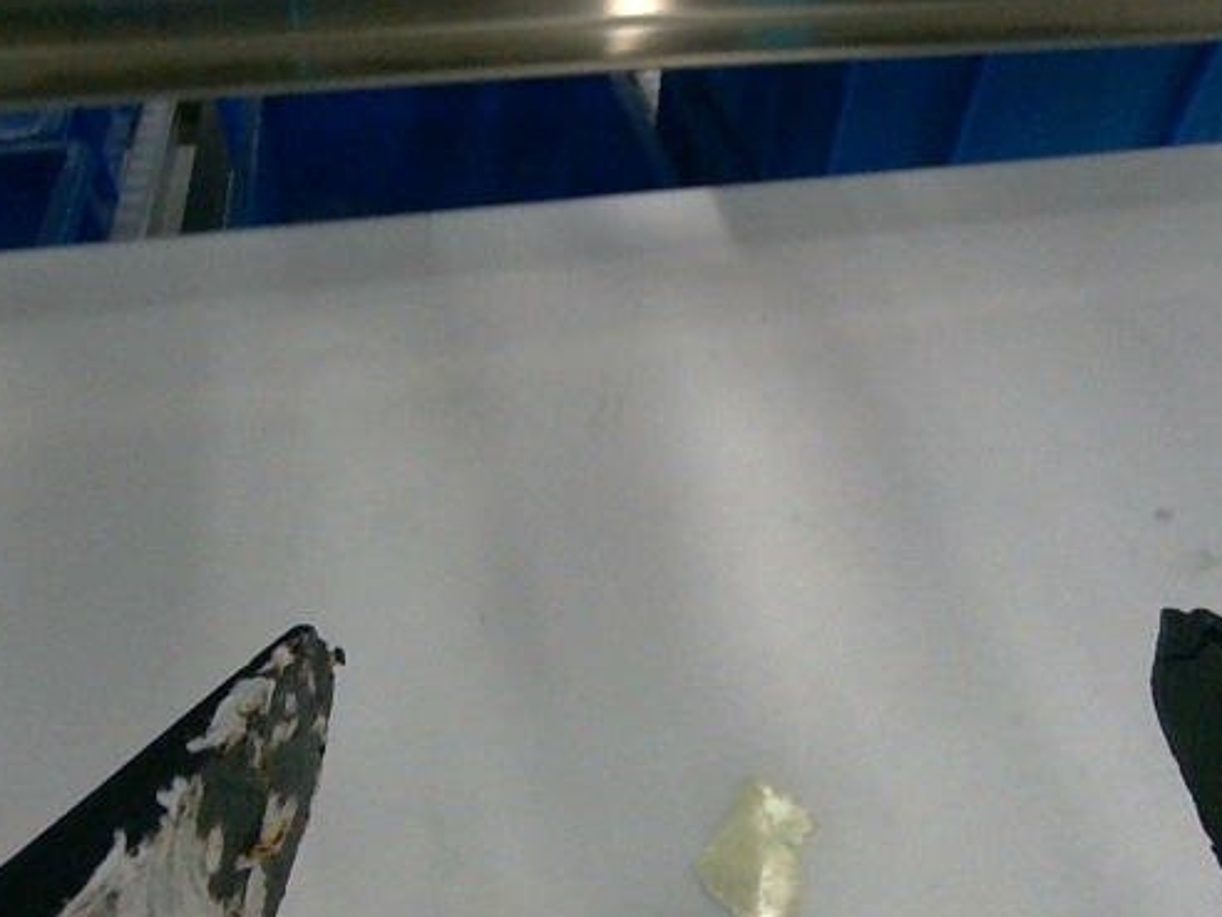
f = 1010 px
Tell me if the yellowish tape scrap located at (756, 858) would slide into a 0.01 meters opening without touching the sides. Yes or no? No
